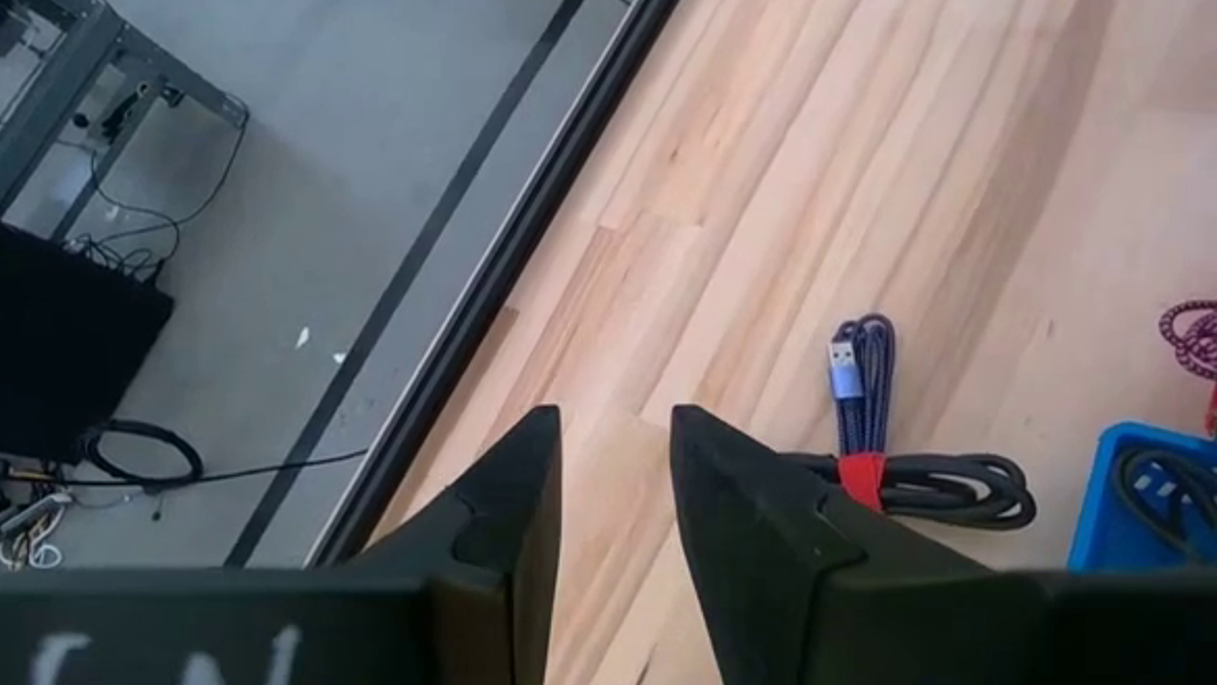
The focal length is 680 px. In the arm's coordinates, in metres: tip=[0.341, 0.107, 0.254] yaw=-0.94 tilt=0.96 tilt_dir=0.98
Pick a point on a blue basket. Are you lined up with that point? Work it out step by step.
Blue basket: pixel (1116, 546)
Where the gripper would land if it went straight down: (828, 619)
Error right in the image ≈ 0.107 m
Error up in the image ≈ 0.013 m
Image right, in the arm's axes = (cos(yaw), sin(yaw)) = (cos(-0.94), sin(-0.94)) = (0.590, -0.808)
Image up, in the arm's axes = (-sin(yaw), cos(yaw)) = (0.808, 0.590)
Move = error right × image right + error up × image up = 0.107 × (0.590, -0.808) + 0.013 × (0.808, 0.590) = (0.074, -0.079) m
New position = tip + move = (0.341, 0.107) + (0.074, -0.079) = (0.415, 0.028) m
Length of the move = √(0.074² + (-0.079)²) = 0.108 m
Lined up (within 0.02 m)? 0.108 ≥ 0.02, so no
